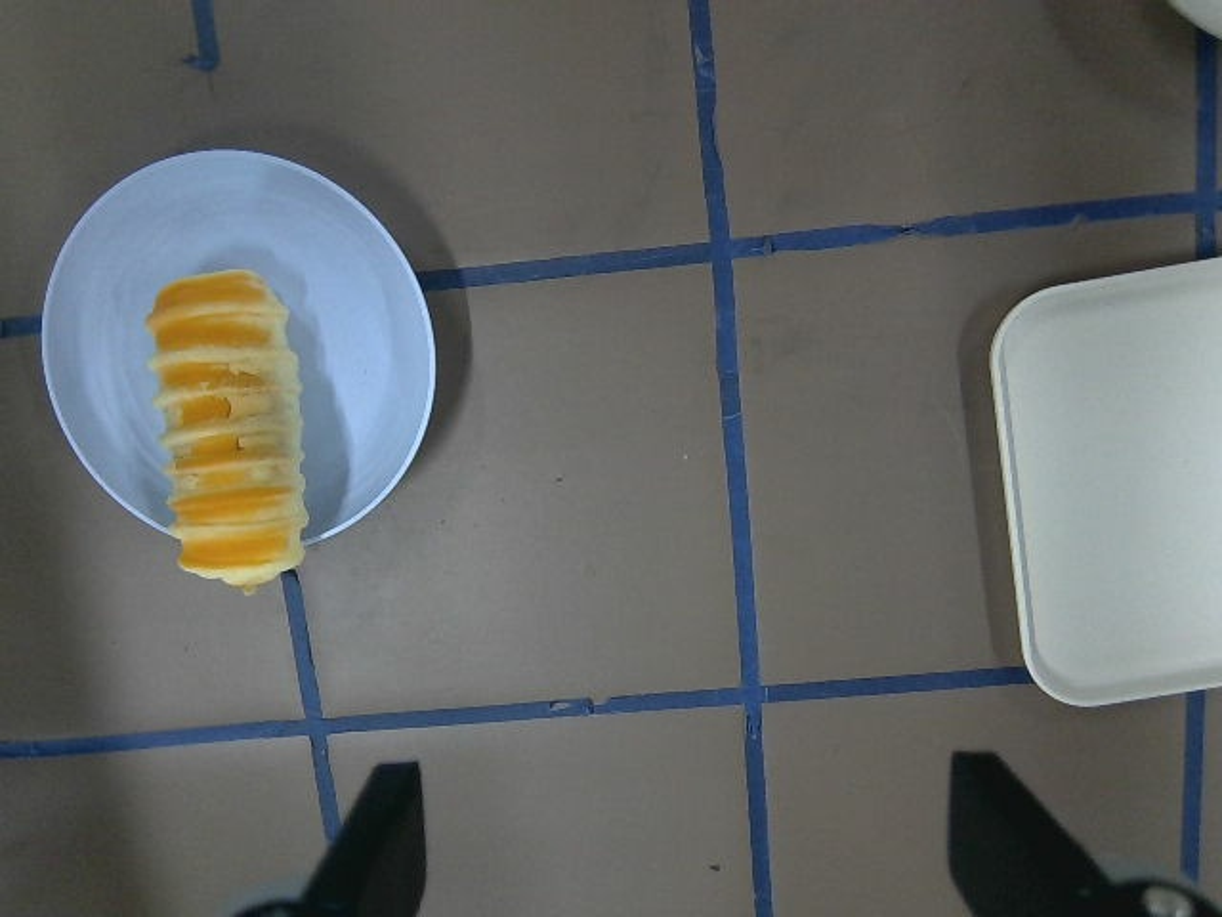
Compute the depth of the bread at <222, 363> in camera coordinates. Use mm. 421 mm
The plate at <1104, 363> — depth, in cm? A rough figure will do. 44 cm
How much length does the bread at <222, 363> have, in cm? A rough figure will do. 15 cm
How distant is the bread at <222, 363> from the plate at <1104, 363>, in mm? 432 mm
